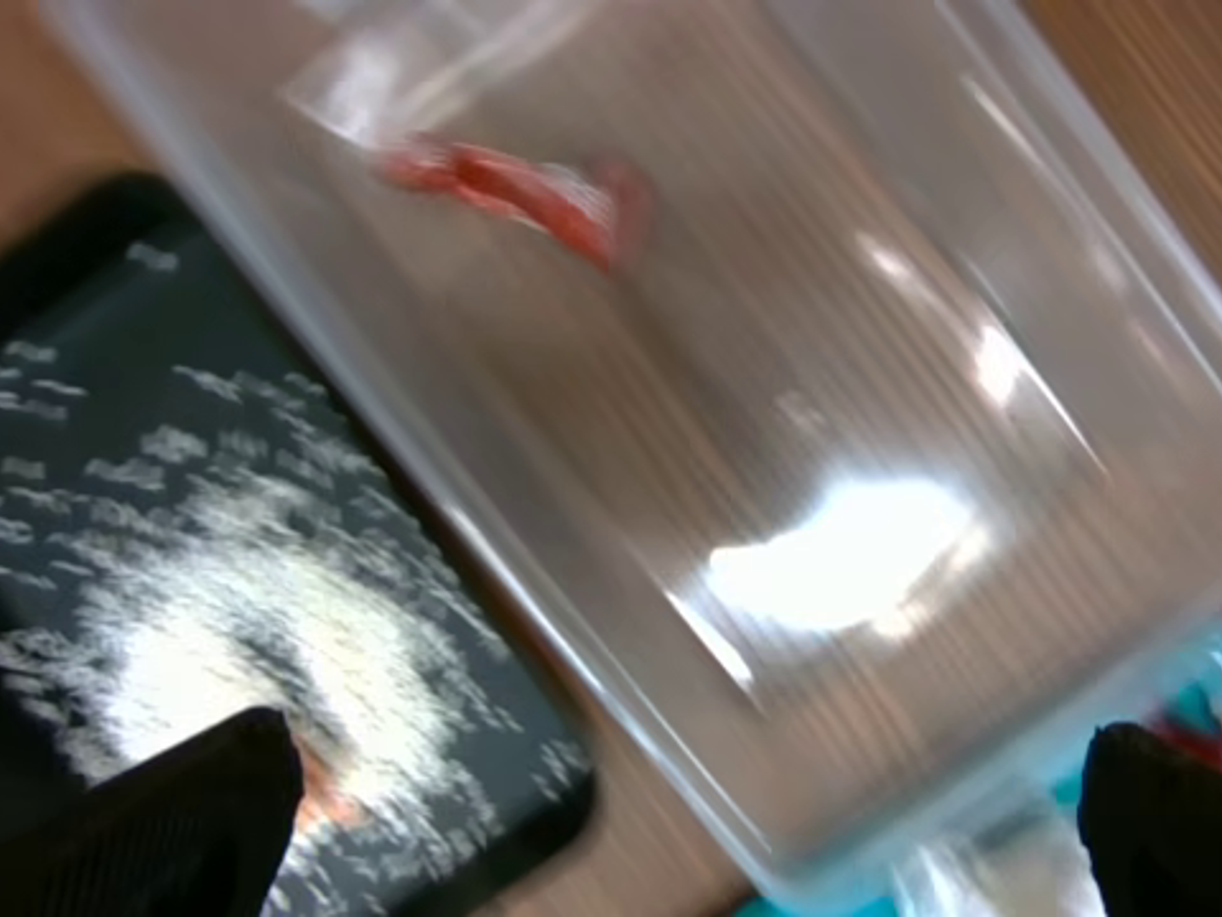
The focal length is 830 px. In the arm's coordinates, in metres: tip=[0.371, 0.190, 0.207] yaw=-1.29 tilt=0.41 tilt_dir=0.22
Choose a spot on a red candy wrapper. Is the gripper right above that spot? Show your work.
Red candy wrapper: pixel (510, 189)
Spot straight below the gripper: (675, 522)
Error right in the image: about -0.061 m
Error up in the image: about 0.121 m
Image right, in the arm's axes = (cos(yaw), sin(yaw)) = (cos(-1.29), sin(-1.29)) = (0.277, -0.961)
Image up, in the arm's axes = (-sin(yaw), cos(yaw)) = (0.961, 0.277)
Move = error right * image right + error up * image up = -0.061 * (0.277, -0.961) + 0.121 * (0.961, 0.277) = (0.099, 0.092) m
Target = tip + move = (0.371, 0.190) + (0.099, 0.092) = (0.470, 0.282) m
Length of the move = sqrt(0.099^2 + 0.092^2) = 0.135 m
Lined up (within 0.02 m)? 0.135 >= 0.02, so no
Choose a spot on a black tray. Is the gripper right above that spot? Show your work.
Black tray: pixel (57, 332)
Spot straight below the gripper: (675, 522)
Error right in the image: about -0.229 m
Error up in the image: about 0.068 m
Image right, in the arm's axes = (cos(yaw), sin(yaw)) = (cos(-1.29), sin(-1.29)) = (0.277, -0.961)
Image up, in the arm's axes = (-sin(yaw), cos(yaw)) = (0.961, 0.277)
Move = error right * image right + error up * image up = -0.229 * (0.277, -0.961) + 0.068 * (0.961, 0.277) = (0.002, 0.239) m
Target = tip + move = (0.371, 0.190) + (0.002, 0.239) = (0.373, 0.429) m
Length of the move = sqrt(0.002^2 + 0.239^2) = 0.239 m
Lined up (within 0.02 m)? 0.239 >= 0.02, so no
